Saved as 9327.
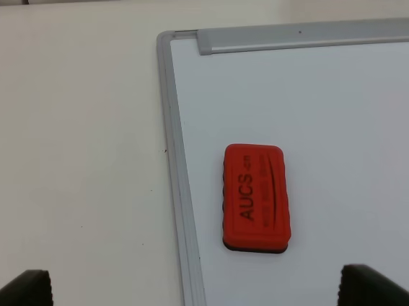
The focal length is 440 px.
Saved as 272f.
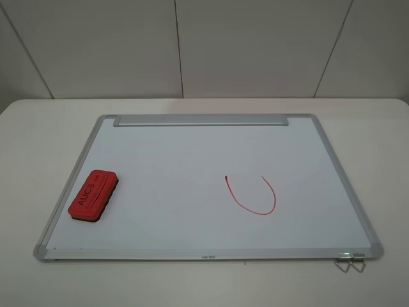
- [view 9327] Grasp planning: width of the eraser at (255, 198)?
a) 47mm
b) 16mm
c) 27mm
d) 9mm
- a) 47mm
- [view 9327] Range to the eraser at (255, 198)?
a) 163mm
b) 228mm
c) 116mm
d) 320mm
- d) 320mm
